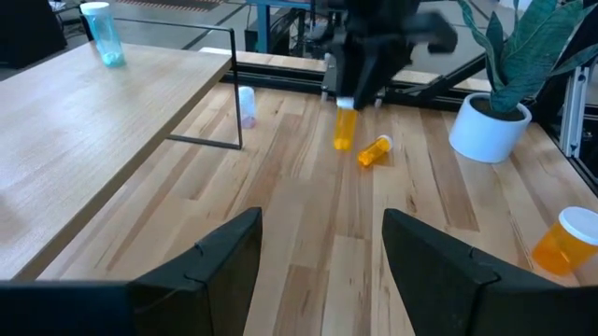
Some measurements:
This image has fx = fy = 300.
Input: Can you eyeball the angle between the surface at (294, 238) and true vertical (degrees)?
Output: approx. 90°
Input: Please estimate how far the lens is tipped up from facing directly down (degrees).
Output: approx. 49°
